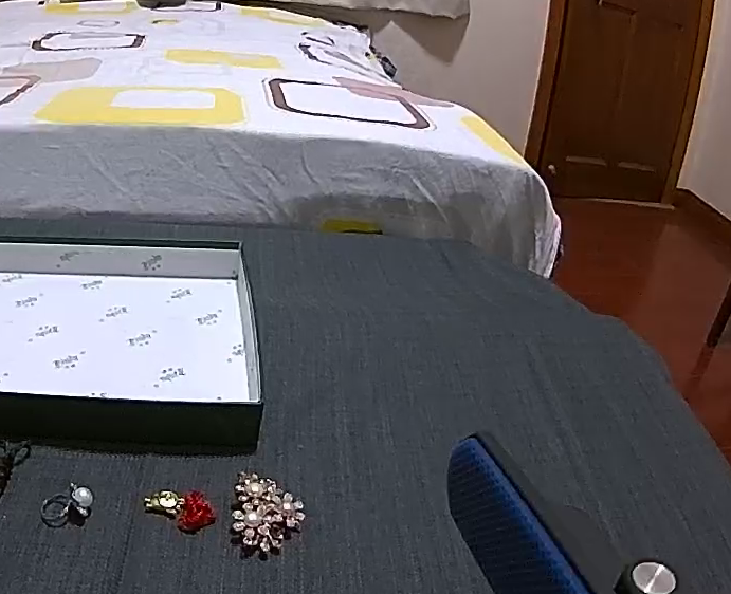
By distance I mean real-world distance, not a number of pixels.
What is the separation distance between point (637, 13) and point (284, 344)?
2.310 m

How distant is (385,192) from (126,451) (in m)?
0.478

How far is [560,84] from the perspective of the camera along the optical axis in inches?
89.36

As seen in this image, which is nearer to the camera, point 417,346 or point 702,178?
point 417,346

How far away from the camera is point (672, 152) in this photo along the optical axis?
8.350 ft

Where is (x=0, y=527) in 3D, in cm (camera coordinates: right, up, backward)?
(-18.7, -13.0, -29.4)

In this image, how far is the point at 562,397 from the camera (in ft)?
1.627

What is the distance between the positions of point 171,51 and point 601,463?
1.047 metres

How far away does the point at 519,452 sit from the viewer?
17.06 inches

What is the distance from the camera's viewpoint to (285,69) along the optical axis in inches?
43.22

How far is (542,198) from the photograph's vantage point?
810 millimetres

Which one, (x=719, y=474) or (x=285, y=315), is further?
(x=285, y=315)

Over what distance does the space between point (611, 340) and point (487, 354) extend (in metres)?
0.140

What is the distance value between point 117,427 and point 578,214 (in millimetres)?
2292

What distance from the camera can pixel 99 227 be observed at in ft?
2.142

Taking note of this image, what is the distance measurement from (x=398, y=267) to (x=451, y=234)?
0.548 feet

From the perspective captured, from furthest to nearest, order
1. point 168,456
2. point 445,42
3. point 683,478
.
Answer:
point 445,42, point 683,478, point 168,456

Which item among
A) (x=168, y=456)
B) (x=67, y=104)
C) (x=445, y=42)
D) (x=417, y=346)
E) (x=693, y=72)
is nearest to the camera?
(x=168, y=456)

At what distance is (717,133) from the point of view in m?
2.412

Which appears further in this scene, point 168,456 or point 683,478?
point 683,478

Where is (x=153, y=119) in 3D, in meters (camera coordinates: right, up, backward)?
(-0.238, 0.205, -0.702)

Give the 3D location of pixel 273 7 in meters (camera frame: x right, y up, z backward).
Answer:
(-0.255, 0.913, -1.910)

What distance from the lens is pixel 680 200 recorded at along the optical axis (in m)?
2.662
